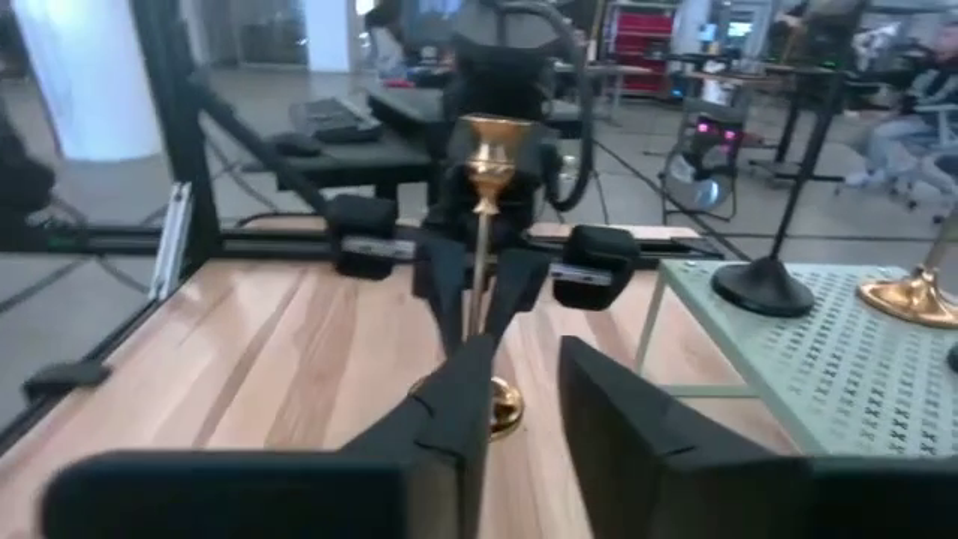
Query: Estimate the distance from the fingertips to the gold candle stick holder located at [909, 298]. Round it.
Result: ~38 cm
